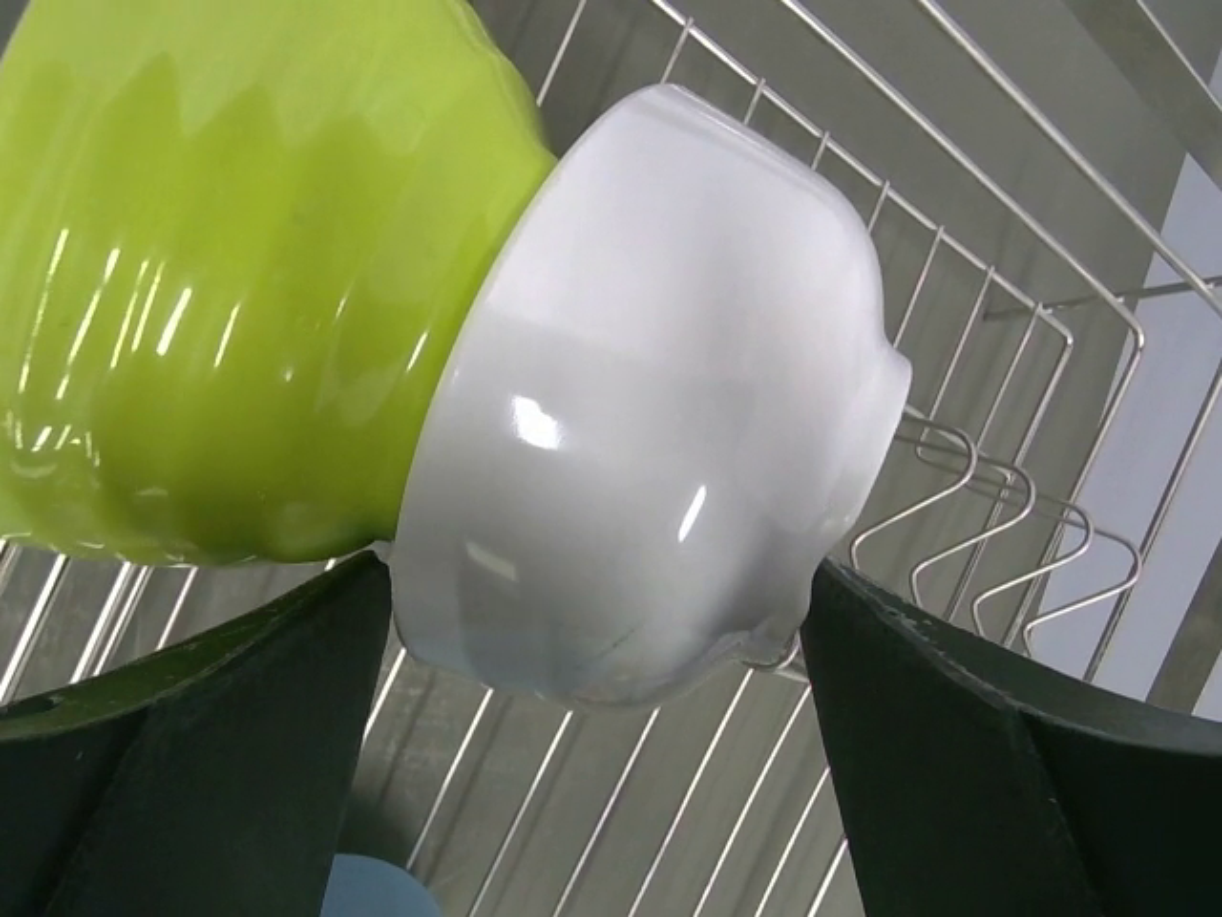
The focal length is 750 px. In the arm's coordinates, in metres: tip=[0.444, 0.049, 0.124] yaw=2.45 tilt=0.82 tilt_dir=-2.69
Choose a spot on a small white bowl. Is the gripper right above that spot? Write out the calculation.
Small white bowl: pixel (669, 402)
Where the gripper would land: (591, 566)
Error right in the image ≈ -0.012 m, ignoring height (the point only appears right of the landing spot because of the viewpoint)
Error up in the image ≈ 0.036 m
Image right, in the arm's axes = (cos(yaw), sin(yaw)) = (cos(2.45), sin(2.45)) = (-0.770, 0.638)
Image up, in the arm's axes = (-sin(yaw), cos(yaw)) = (-0.638, -0.770)
Move = error right × image right + error up × image up = -0.012 × (-0.770, 0.638) + 0.036 × (-0.638, -0.770) = (-0.014, -0.035) m
Target = tip + move = (0.444, 0.049) + (-0.014, -0.035) = (0.430, 0.014) m
Distance to move = √((-0.014)² + (-0.035)²) = 0.038 m
Lined up (within 0.02 m)? 0.038 ≥ 0.02, so no
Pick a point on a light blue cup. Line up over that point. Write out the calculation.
Light blue cup: pixel (367, 887)
Where the gripper would land: (591, 566)
Error right in the image ≈ -0.038 m
Error up in the image ≈ -0.109 m
Image right, in the arm's axes = (cos(yaw), sin(yaw)) = (cos(2.45), sin(2.45)) = (-0.770, 0.638)
Image up, in the arm's axes = (-sin(yaw), cos(yaw)) = (-0.638, -0.770)
Move = error right × image right + error up × image up = -0.038 × (-0.770, 0.638) + (-0.109) × (-0.638, -0.770) = (0.099, 0.060) m
Target = tip + move = (0.444, 0.049) + (0.099, 0.060) = (0.543, 0.109) m
Distance to move = √(0.099² + 0.060²) = 0.116 m
Lined up already (within 0.02 m)? 0.116 ≥ 0.02, so no
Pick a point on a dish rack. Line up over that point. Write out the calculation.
Dish rack: pixel (1045, 190)
Where the gripper would land: (591, 566)
Error right in the image ≈ 0.250 m
Error up in the image ≈ 0.116 m
Image right, in the arm's axes = (cos(yaw), sin(yaw)) = (cos(2.45), sin(2.45)) = (-0.770, 0.638)
Image up, in the arm's axes = (-sin(yaw), cos(yaw)) = (-0.638, -0.770)
Move = error right × image right + error up × image up = 0.250 × (-0.770, 0.638) + 0.116 × (-0.638, -0.770) = (-0.267, 0.070) m
Target = tip + move = (0.444, 0.049) + (-0.267, 0.070) = (0.177, 0.119) m
Distance to move = √((-0.267)² + 0.070²) = 0.276 m
Lined up already (within 0.02 m)? 0.276 ≥ 0.02, so no
